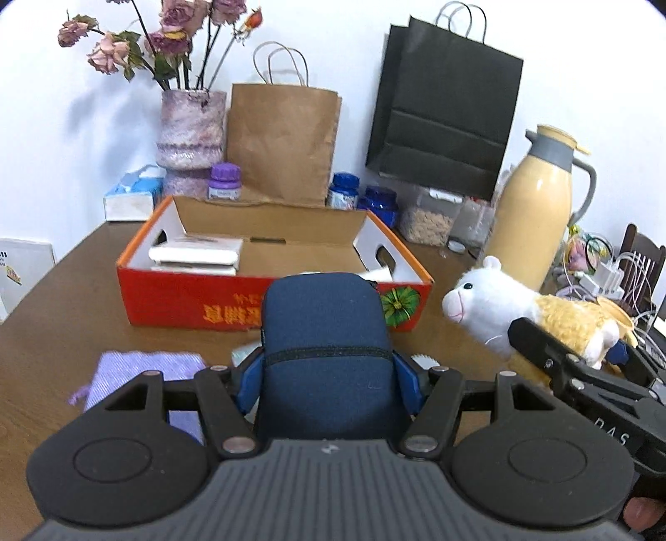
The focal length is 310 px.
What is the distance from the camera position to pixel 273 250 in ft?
1.548

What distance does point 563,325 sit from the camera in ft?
0.459

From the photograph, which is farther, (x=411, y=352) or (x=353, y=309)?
(x=411, y=352)

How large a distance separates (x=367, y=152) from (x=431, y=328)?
1.329 feet

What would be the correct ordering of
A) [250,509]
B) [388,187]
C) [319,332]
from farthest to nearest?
[388,187] > [319,332] > [250,509]

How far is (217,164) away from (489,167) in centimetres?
52.0

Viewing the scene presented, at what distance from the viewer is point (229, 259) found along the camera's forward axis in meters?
0.293

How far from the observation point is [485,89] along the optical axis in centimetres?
45.8

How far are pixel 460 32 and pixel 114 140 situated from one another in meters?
0.814

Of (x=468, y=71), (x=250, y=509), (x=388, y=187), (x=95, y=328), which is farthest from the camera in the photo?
(x=388, y=187)

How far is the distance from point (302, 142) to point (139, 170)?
31.8 cm

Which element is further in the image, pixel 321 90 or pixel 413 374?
pixel 321 90

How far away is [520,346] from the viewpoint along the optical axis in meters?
0.149

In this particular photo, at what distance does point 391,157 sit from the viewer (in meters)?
0.519

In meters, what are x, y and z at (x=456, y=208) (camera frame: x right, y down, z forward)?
(0.256, -0.142, 0.591)

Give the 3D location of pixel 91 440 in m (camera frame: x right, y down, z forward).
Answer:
(-0.054, 0.037, 0.047)

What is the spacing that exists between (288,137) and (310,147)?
0.044 m

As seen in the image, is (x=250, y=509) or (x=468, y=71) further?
(x=468, y=71)

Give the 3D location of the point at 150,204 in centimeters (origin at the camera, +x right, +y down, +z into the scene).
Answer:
(-32.3, -13.1, 47.7)

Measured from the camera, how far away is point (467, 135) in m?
0.505

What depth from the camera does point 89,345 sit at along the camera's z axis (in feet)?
0.765

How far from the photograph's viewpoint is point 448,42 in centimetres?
42.1

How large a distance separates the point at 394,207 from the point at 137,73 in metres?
0.644
